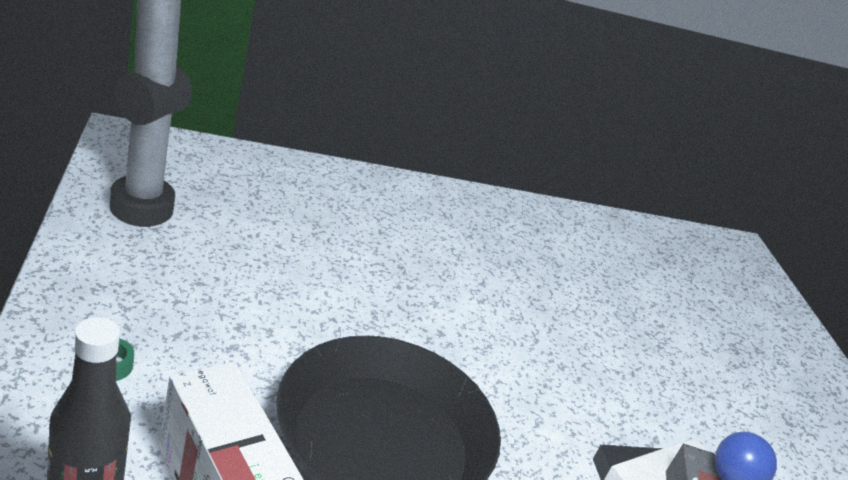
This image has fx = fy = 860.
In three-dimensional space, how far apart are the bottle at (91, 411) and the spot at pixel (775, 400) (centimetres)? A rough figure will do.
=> 90
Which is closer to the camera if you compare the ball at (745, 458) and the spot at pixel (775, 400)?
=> ball at (745, 458)
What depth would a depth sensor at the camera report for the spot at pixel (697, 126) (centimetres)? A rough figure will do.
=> 408
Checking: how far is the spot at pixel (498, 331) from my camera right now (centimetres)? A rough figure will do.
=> 114
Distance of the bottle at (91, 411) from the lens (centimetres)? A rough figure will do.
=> 65
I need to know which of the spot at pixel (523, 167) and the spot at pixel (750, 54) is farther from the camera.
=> spot at pixel (750, 54)
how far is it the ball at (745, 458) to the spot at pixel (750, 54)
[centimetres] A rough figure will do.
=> 502
